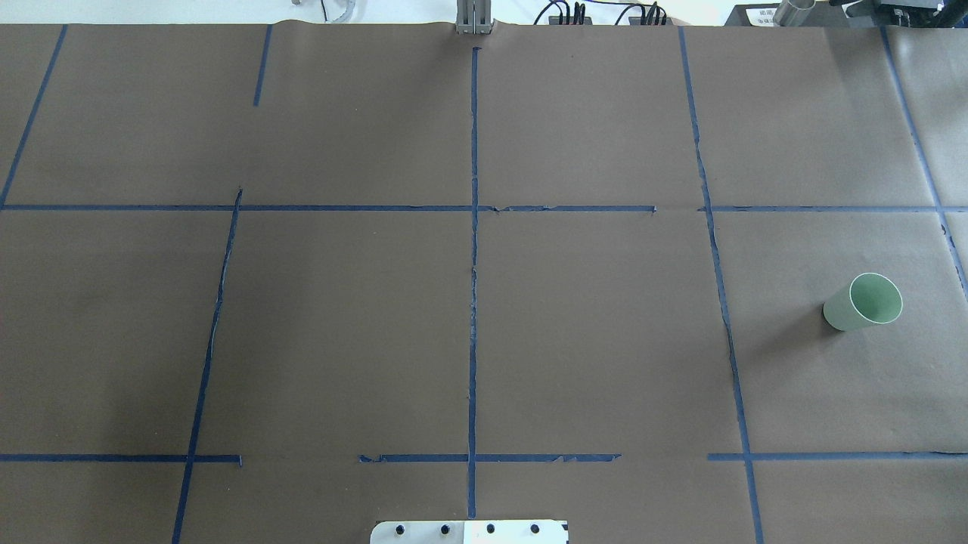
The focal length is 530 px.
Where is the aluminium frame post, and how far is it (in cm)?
(473, 17), 99.2 cm
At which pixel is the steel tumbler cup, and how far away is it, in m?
(787, 14), 1.074 m
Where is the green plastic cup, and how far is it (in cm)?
(870, 299), 80.5 cm
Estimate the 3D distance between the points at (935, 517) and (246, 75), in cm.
130.7
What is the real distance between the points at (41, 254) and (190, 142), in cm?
29.2
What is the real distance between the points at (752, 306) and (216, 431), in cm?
83.4
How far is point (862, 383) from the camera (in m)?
0.796
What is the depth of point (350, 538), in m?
0.716
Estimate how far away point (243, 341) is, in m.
0.814
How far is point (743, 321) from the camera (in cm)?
82.7
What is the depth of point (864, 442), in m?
0.768
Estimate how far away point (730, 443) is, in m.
0.765
